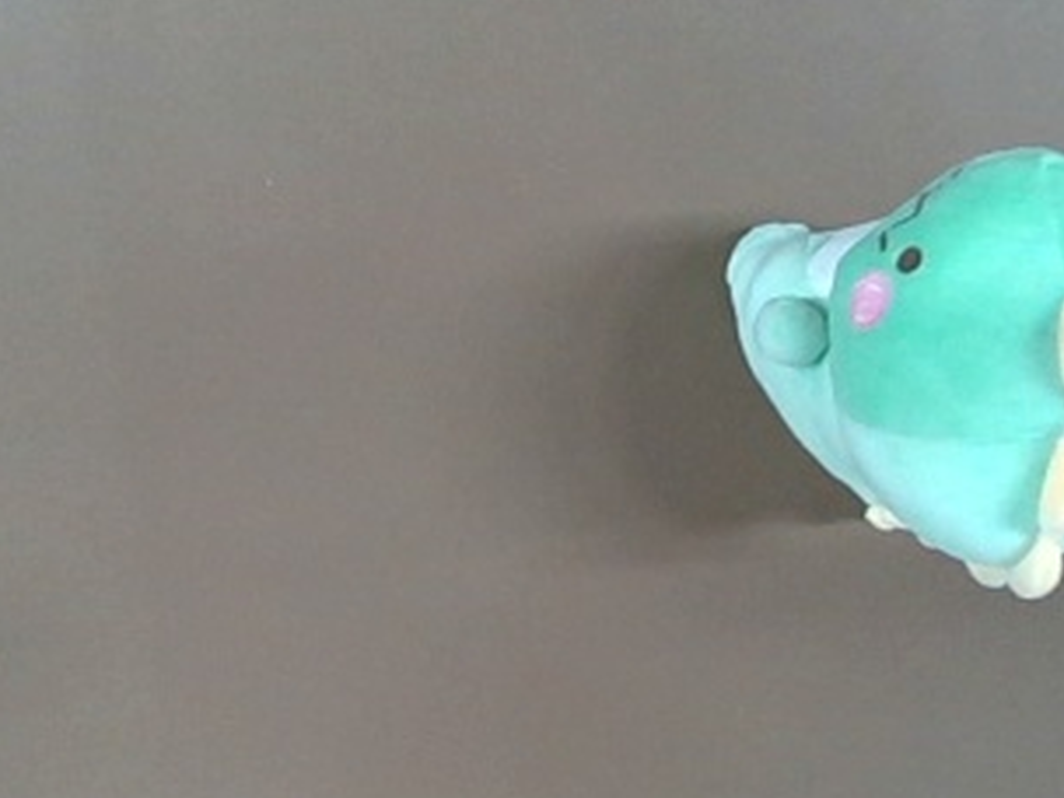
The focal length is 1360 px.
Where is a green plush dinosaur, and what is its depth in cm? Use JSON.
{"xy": [981, 355], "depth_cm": 38.4}
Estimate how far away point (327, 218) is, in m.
0.547
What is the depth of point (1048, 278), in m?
0.377
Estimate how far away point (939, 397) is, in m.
0.392
